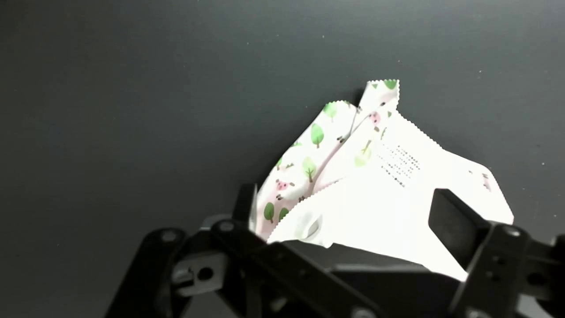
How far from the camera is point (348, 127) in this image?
278 mm

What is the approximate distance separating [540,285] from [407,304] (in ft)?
0.216

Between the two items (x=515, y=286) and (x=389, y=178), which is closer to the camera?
(x=515, y=286)

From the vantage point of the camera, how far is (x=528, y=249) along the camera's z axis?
108 mm

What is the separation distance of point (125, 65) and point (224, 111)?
0.282 feet

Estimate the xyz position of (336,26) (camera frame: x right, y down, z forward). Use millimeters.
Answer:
(41, -106, 256)

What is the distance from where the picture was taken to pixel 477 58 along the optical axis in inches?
10.41

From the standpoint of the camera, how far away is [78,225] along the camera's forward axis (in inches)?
11.87

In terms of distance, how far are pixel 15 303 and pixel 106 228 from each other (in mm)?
132

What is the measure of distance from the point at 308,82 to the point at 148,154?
151mm

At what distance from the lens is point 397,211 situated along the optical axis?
0.952ft

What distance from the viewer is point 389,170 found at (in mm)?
283

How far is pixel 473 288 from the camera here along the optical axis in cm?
7.9

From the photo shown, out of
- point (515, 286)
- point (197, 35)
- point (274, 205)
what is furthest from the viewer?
point (274, 205)

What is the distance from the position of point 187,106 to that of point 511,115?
27.6cm

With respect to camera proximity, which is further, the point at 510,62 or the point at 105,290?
the point at 105,290

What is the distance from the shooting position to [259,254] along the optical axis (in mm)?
93

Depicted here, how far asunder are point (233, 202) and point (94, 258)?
5.80 inches

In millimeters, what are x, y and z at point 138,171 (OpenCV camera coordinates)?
(-130, 10, 288)

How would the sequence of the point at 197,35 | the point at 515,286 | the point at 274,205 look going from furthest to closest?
the point at 274,205
the point at 197,35
the point at 515,286

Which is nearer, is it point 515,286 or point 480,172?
point 515,286

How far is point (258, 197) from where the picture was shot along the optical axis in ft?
0.935

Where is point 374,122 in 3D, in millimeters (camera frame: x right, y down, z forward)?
(71, -30, 257)
